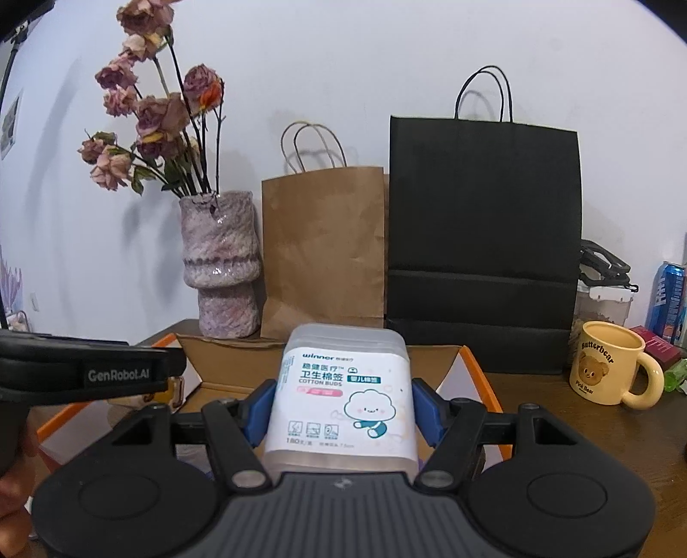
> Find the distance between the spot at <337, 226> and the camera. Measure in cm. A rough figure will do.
45 cm
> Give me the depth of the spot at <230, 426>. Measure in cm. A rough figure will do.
8 cm
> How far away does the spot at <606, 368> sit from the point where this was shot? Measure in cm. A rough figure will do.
28 cm
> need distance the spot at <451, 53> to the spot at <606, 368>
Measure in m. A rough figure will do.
0.51 m
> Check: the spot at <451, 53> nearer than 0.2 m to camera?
No
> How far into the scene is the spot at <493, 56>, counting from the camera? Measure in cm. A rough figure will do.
35 cm
